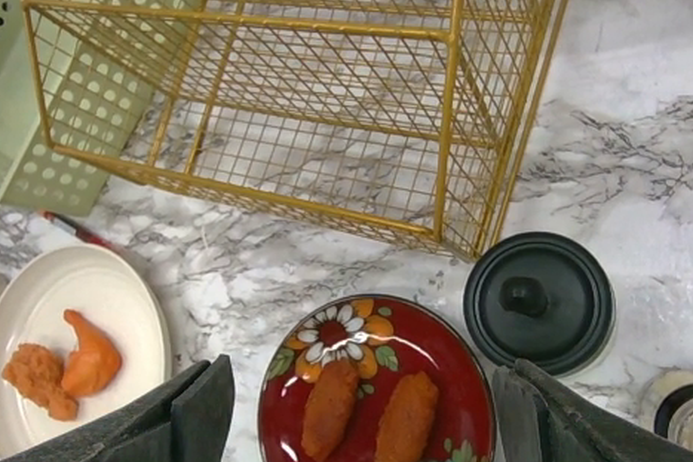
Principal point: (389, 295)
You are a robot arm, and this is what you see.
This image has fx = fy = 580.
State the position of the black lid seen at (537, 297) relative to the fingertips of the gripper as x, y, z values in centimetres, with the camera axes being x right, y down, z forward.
(6.0, -1.9, 6.3)
